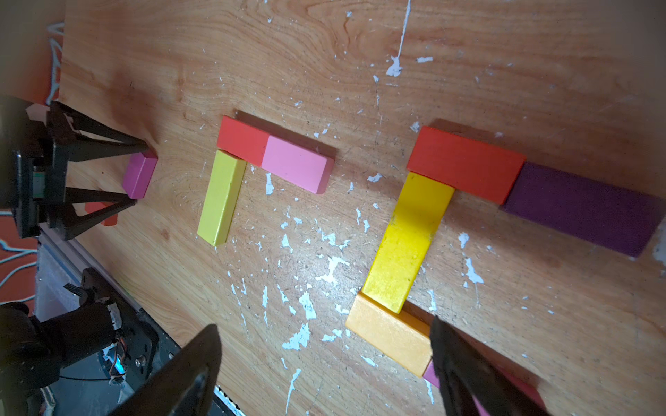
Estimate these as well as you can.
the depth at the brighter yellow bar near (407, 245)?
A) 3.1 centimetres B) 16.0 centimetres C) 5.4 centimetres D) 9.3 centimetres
B) 16.0 centimetres
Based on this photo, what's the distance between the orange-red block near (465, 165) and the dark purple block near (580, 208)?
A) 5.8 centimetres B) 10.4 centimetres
A) 5.8 centimetres
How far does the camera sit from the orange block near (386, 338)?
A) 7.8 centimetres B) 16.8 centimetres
B) 16.8 centimetres
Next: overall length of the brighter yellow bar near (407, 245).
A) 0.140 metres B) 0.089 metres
B) 0.089 metres
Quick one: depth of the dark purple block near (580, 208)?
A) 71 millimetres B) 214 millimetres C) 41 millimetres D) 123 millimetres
D) 123 millimetres
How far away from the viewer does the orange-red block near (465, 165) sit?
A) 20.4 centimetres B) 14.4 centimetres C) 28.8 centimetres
B) 14.4 centimetres
